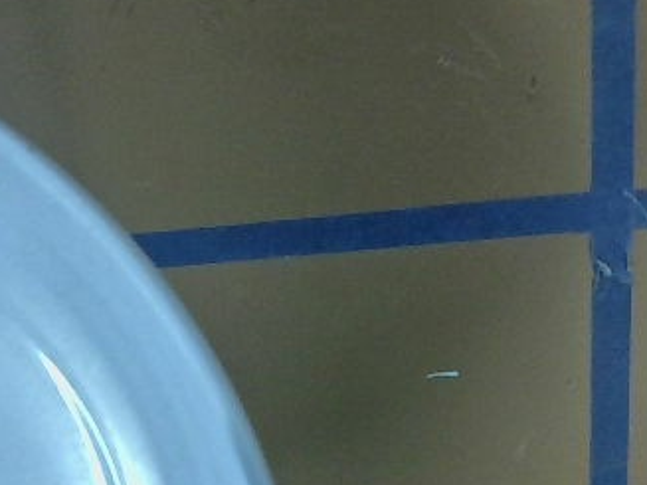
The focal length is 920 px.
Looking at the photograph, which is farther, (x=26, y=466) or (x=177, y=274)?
(x=177, y=274)

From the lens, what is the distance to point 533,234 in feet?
0.785

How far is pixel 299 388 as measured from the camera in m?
0.249

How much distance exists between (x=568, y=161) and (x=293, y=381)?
0.089 metres

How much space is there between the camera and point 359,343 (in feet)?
0.807

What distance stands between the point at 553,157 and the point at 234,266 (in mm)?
83

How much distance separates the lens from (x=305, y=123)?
0.762ft

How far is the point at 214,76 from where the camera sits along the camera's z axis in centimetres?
22.9

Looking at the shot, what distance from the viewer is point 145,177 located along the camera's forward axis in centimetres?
23.5

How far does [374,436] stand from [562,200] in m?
0.079

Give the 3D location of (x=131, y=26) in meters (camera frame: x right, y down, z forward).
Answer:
(-0.047, -0.053, 0.226)

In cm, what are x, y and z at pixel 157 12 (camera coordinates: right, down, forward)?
(-4.1, -5.6, 22.6)

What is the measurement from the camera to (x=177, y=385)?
6.81 inches

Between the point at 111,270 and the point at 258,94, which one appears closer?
the point at 111,270

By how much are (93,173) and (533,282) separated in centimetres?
11.6

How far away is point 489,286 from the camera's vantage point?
242 mm

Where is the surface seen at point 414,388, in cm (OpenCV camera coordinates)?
(2.4, 3.9, 24.9)

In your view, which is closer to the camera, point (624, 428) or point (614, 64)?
point (614, 64)

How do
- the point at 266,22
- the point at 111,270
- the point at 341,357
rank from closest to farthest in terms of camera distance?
the point at 111,270
the point at 266,22
the point at 341,357

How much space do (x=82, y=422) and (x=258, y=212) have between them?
0.260 ft

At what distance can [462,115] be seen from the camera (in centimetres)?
23.2

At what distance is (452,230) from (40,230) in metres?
0.106

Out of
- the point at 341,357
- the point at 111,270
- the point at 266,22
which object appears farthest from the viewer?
the point at 341,357
